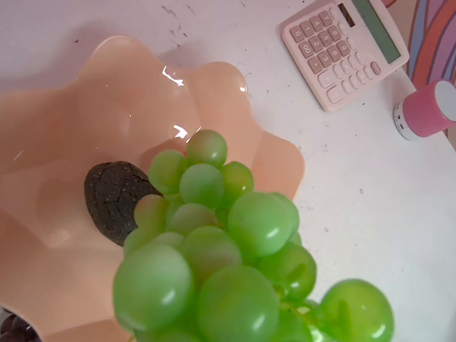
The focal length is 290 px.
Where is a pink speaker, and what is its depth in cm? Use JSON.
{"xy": [431, 110], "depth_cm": 37.4}
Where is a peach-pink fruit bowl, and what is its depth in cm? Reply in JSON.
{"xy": [52, 260], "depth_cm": 21.4}
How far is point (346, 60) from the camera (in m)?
0.387
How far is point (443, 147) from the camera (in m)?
0.445
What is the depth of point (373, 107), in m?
0.410
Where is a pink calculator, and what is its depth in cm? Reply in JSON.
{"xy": [344, 46], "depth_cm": 38.7}
